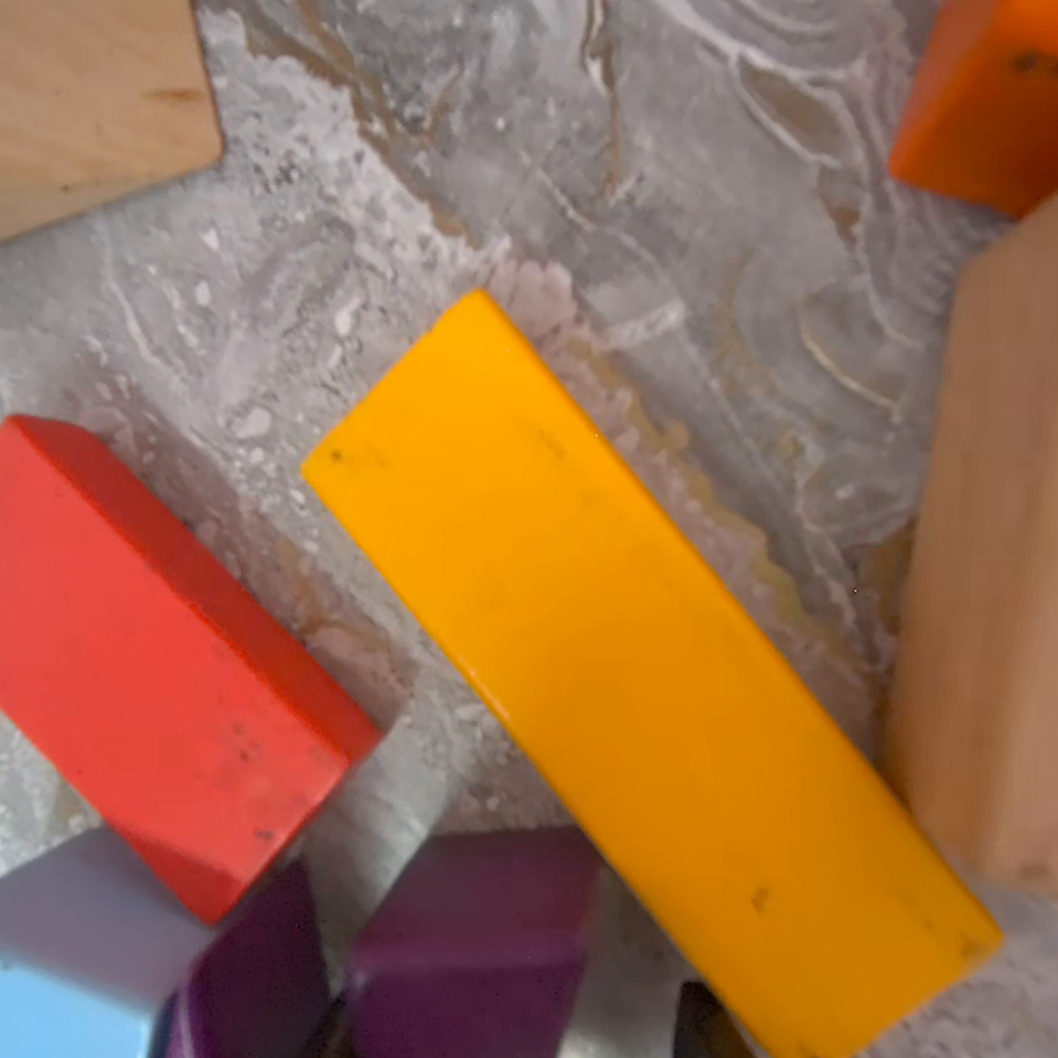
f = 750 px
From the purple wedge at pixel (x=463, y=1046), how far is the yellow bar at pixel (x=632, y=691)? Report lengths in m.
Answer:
0.038 m.
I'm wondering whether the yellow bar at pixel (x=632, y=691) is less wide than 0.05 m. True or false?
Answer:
True.
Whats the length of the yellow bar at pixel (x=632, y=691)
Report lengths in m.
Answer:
0.089 m.
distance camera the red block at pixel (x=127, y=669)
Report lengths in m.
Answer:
0.094 m.
